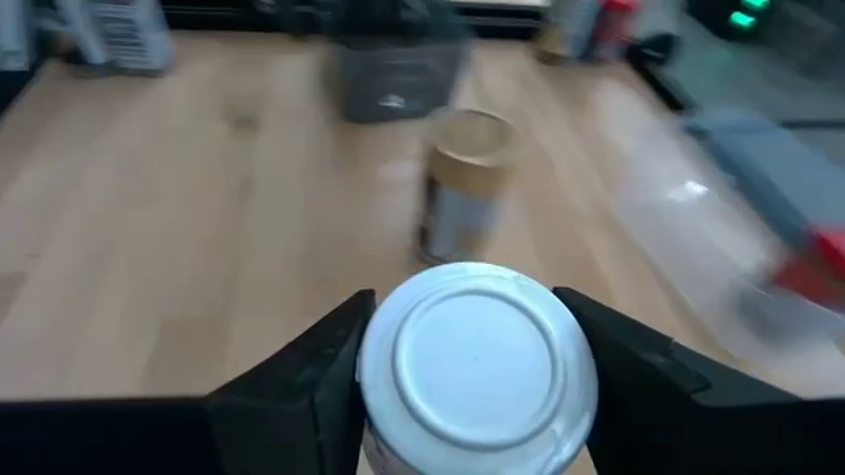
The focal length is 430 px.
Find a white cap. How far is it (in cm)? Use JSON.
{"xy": [479, 384], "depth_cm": 8.0}
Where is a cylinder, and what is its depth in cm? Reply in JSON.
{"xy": [473, 136], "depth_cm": 27.3}
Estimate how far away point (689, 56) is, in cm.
251.5
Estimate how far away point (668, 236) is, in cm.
38.2
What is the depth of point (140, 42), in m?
0.44
